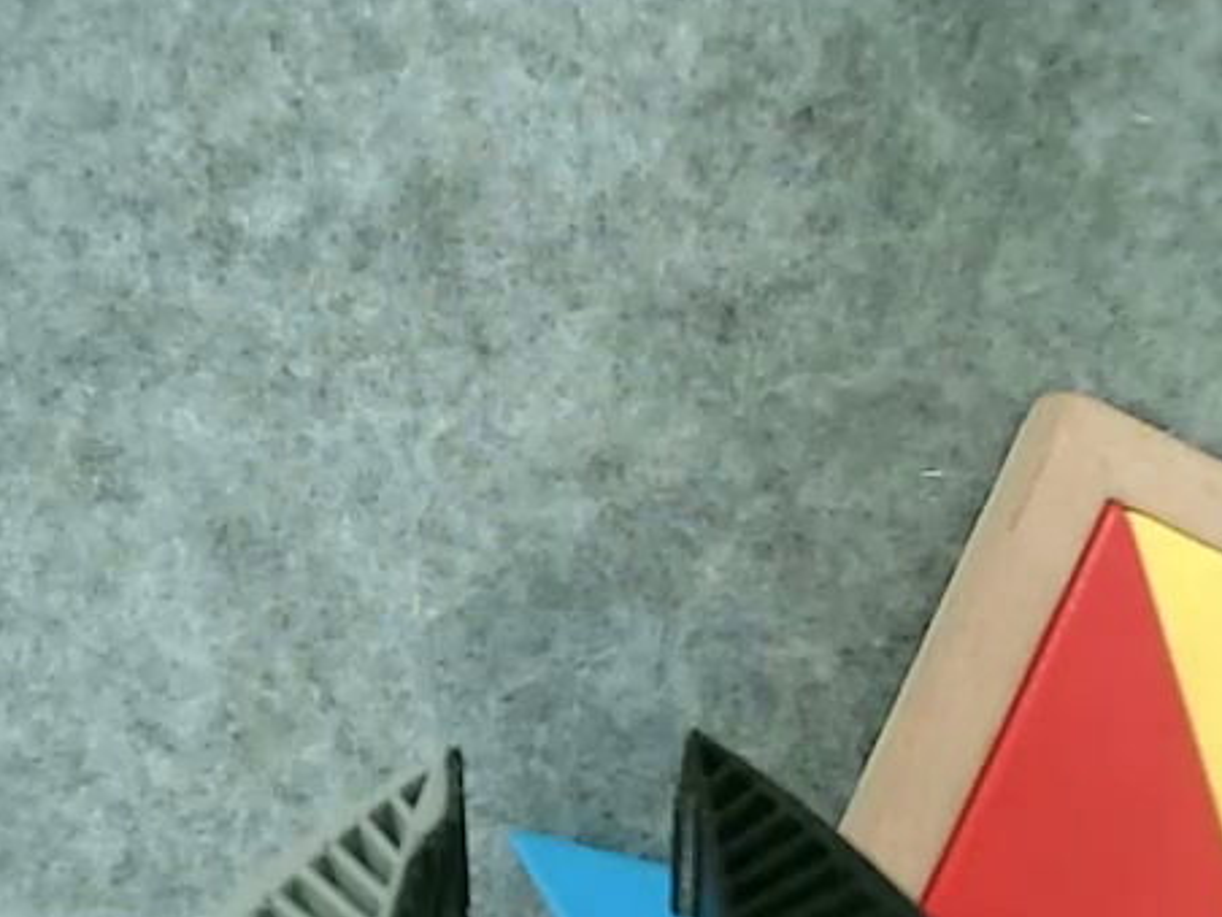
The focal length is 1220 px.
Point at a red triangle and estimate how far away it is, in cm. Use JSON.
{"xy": [1085, 885], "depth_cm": 14.8}
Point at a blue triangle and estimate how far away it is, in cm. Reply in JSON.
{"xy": [609, 899], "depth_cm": 14.4}
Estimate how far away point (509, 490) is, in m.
0.146
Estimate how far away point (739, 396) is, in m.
0.149
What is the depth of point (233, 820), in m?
0.145
